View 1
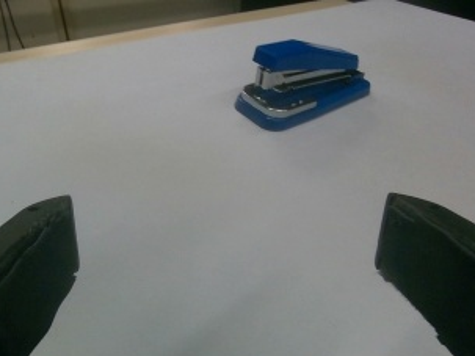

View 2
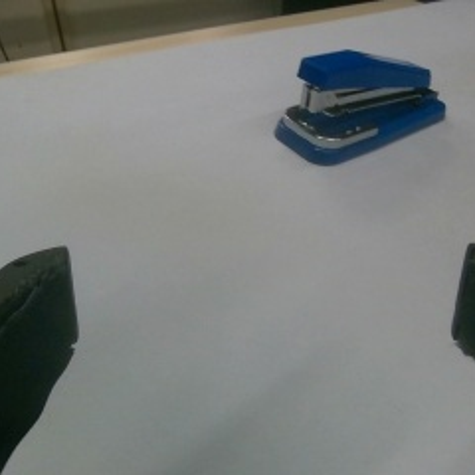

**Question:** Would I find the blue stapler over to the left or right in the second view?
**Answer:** right

